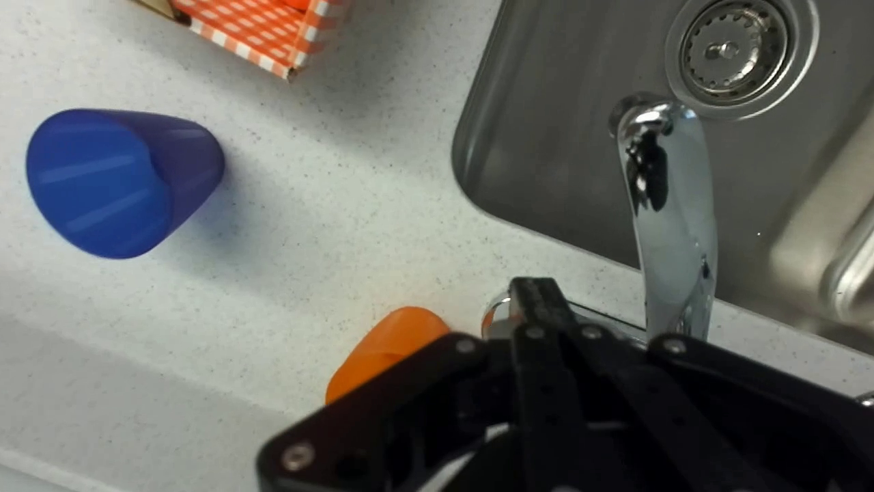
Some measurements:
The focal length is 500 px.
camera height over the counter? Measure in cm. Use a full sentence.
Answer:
The lens's height over the counter is 30.9 cm.
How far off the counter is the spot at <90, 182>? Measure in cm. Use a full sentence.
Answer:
Measured up from the counter, the spot at <90, 182> is at 4.9 cm.
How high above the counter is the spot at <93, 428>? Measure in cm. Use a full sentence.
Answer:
The spot at <93, 428> is 6.8 cm above the counter.
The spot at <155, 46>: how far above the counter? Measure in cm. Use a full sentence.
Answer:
Measured up from the counter, the spot at <155, 46> is at 0.0 cm.
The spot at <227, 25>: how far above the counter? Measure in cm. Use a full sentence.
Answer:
Relative to the counter, the height of the spot at <227, 25> is 9.7 cm.
